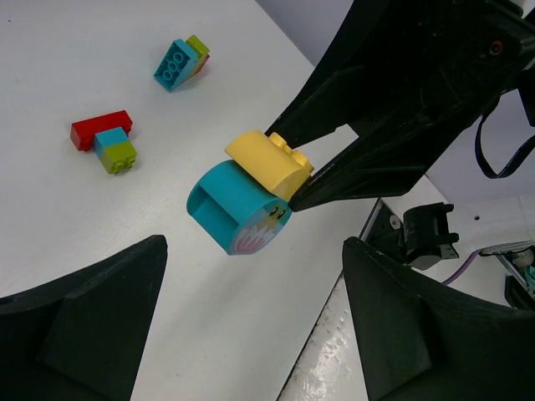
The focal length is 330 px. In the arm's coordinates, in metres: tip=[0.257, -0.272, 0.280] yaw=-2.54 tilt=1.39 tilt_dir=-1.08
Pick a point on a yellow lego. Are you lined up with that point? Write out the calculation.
Yellow lego: at (281, 169)
Spot straight below the gripper: (241, 249)
Error right in the picture: about 0.001 m
Error up in the picture: about 0.027 m
Picture right, in the arm's axes = (cos(yaw), sin(yaw)) = (cos(-2.54), sin(-2.54)) = (-0.824, -0.566)
Picture up, in the arm's axes = (-sin(yaw), cos(yaw)) = (0.566, -0.824)
Move = error right * picture right + error up * picture up = 0.001 * (-0.824, -0.566) + 0.027 * (0.566, -0.824) = (0.014, -0.023) m
Goal = tip + move = (0.257, -0.272) + (0.014, -0.023) = (0.271, -0.295) m
Length of the move = sqrt(0.014^2 + (-0.023)^2) = 0.027 m
Lined up (within 0.02 m)? 0.027 >= 0.02, so no
